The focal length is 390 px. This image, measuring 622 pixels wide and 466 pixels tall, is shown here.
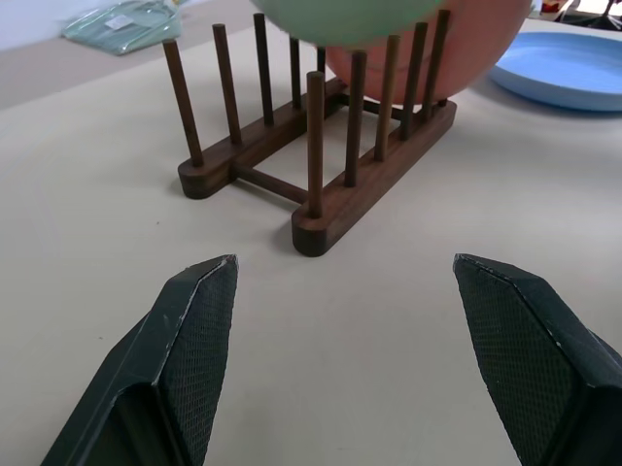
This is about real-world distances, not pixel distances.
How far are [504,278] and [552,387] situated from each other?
0.92 inches

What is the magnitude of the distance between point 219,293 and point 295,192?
0.165 metres

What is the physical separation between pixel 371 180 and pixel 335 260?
2.53 inches

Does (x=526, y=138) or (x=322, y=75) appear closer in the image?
(x=322, y=75)

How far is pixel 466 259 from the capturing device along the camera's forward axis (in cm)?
10.0

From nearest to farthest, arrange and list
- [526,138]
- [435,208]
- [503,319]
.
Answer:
[503,319]
[435,208]
[526,138]

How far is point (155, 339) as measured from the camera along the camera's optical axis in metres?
0.065

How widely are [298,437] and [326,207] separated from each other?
128mm

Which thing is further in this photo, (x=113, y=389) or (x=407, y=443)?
(x=407, y=443)

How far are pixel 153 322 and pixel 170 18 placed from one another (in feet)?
2.071

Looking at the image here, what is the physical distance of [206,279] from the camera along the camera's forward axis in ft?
0.269

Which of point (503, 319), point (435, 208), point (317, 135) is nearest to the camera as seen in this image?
point (503, 319)

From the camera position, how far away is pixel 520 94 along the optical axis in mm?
394

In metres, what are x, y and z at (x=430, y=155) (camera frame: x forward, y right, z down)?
(0.313, 0.096, -0.066)

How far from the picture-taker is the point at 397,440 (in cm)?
14.1

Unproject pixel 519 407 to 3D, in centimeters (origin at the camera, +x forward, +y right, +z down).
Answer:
(7.3, 4.0, 3.3)

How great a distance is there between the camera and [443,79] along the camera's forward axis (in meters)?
0.300

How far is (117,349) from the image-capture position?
0.210ft

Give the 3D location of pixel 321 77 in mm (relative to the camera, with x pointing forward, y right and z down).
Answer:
(171, 4, -71)

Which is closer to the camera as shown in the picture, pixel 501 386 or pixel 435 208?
pixel 501 386

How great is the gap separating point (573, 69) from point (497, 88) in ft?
0.400

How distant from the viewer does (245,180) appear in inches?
10.70

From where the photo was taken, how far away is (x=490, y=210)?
0.259 metres
